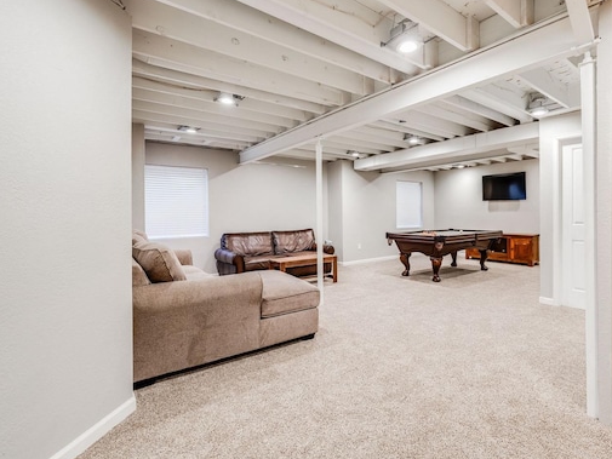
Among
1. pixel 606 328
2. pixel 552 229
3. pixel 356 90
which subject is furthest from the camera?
pixel 552 229

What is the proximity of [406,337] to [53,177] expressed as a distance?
284 cm

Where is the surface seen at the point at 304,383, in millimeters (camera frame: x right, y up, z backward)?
(4, -1046, -2263)

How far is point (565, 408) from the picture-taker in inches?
72.6

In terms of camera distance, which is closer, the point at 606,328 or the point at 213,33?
the point at 606,328

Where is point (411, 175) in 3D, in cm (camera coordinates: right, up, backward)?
(287, 149, -833)

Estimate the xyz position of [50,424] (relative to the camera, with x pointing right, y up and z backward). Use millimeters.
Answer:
(-1129, -861, -1564)

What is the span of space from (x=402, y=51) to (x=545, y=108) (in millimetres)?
2386

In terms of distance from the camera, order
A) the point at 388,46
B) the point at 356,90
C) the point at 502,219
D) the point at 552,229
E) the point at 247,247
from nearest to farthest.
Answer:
the point at 388,46 → the point at 356,90 → the point at 552,229 → the point at 247,247 → the point at 502,219

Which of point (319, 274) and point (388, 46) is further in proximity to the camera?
point (319, 274)

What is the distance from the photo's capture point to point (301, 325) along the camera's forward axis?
114 inches

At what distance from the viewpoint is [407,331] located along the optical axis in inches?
123

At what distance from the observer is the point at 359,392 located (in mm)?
2114

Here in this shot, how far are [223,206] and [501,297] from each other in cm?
486

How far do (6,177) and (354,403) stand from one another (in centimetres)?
207

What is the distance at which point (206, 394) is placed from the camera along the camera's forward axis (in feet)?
7.19

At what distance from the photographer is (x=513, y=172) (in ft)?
23.2

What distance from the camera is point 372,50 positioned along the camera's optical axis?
2172 mm

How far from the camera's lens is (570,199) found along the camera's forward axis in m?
3.62

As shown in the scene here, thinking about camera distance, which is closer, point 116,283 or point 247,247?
point 116,283

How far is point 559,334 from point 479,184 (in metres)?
5.67

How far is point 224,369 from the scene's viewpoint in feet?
8.24

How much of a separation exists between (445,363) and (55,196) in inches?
106
